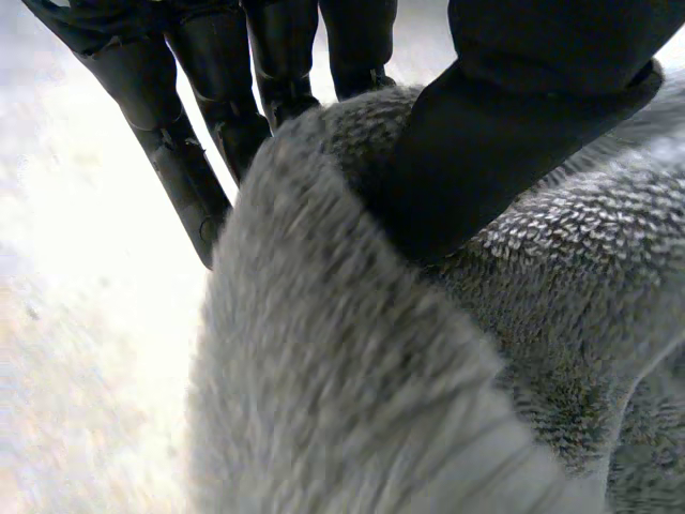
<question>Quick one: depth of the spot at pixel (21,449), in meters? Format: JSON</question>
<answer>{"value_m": 0.51}</answer>
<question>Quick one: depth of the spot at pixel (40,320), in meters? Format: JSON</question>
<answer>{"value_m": 0.59}</answer>
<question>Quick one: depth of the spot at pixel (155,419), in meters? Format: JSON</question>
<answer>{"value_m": 0.56}</answer>
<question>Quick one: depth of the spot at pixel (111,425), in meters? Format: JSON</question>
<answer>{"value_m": 0.55}</answer>
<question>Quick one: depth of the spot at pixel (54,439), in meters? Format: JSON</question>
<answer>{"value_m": 0.52}</answer>
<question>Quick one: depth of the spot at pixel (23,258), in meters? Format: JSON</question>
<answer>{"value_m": 0.62}</answer>
